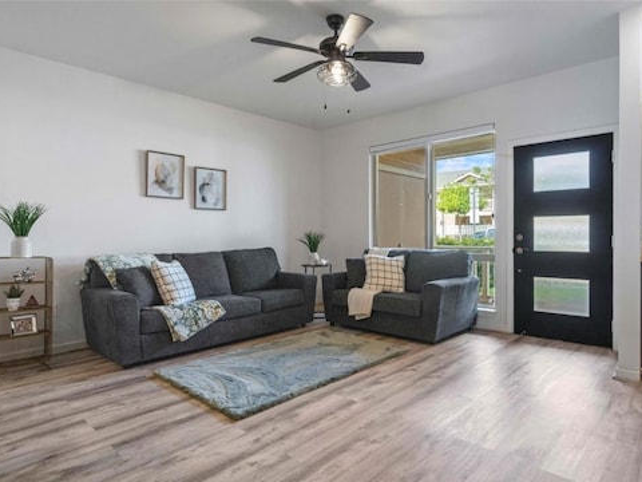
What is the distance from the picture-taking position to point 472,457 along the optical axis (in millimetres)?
1831

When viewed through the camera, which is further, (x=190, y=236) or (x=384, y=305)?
(x=190, y=236)

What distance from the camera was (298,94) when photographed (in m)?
4.57

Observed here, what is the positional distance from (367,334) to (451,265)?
1.16 metres

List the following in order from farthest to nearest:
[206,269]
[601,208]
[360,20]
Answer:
[206,269] > [601,208] > [360,20]

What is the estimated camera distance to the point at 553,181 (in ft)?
12.5

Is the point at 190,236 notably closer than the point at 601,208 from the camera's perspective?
No

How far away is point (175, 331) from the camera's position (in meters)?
3.48

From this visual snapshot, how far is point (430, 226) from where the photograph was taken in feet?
16.0

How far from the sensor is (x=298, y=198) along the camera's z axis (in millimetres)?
5927

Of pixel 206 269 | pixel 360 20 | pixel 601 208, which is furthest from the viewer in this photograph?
pixel 206 269

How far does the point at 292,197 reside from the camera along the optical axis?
5.85 meters

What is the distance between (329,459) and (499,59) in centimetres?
350

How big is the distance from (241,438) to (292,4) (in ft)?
8.99

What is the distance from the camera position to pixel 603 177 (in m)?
3.47

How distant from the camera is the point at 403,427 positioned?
7.06 feet

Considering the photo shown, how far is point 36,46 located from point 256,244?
2.93 m

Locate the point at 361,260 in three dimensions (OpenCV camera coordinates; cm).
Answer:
(49, 23, 467)

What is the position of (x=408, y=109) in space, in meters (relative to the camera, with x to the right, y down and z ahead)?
(1.12, -1.68, 4.99)

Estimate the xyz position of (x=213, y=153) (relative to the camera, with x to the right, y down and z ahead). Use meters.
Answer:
(-1.29, -1.07, 5.02)

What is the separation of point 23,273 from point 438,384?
3443mm

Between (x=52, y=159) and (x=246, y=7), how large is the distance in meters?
2.38

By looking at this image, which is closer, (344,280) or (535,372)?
(535,372)
